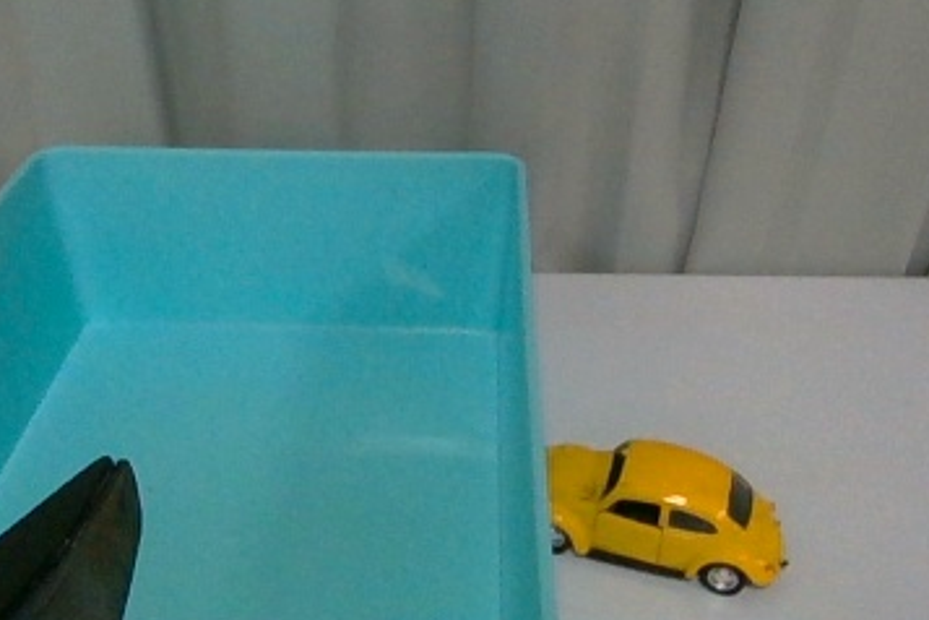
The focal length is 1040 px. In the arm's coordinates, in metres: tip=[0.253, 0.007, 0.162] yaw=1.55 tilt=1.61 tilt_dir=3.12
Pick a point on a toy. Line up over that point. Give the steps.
Toy: at (664, 511)
Spot straight below the gripper: below the picture
Offset right in the picture ≈ 0.080 m
Offset up in the picture ≈ 0.226 m
Picture right, in the arm's axes = (cos(yaw), sin(yaw)) = (cos(1.55), sin(1.55)) = (0.021, 1.000)
Picture up, in the arm's axes = (-sin(yaw), cos(yaw)) = (-1.000, 0.021)
Move = offset right × picture right + offset up × picture up = 0.080 × (0.021, 1.000) + 0.226 × (-1.000, 0.021) = (-0.224, 0.085) m
New position = tip + move = (0.253, 0.007) + (-0.224, 0.085) = (0.029, 0.092) m
Distance to move = √((-0.224)² + 0.085²) = 0.240 m
Lined up to begin with (within 0.02 m)? 0.240 ≥ 0.02, so no
